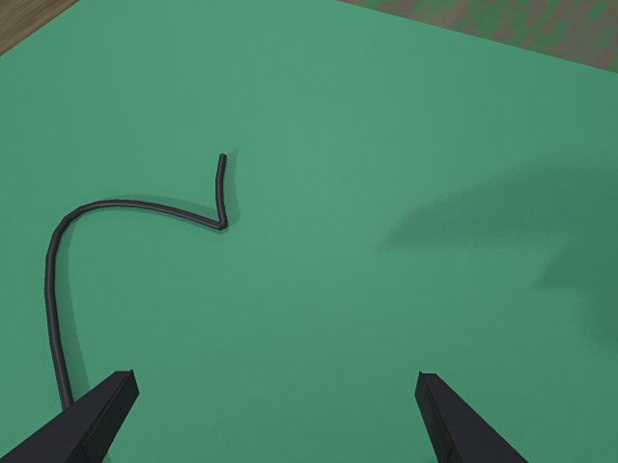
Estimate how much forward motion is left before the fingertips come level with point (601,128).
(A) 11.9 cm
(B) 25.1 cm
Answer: (A)
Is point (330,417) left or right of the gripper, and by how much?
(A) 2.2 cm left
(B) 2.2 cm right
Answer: (B)
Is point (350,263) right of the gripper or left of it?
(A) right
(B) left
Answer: (A)
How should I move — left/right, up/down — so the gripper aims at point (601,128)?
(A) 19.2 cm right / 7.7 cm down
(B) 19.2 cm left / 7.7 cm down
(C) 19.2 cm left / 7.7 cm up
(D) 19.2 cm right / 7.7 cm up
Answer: (D)
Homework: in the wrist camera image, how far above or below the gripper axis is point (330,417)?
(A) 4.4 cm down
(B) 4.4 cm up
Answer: (A)
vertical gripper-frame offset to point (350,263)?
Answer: 0.7 cm up.
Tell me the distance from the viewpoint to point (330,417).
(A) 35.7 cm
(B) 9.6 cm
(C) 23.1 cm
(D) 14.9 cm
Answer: (D)
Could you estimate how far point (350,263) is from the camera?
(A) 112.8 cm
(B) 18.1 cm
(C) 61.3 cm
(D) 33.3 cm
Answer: (B)
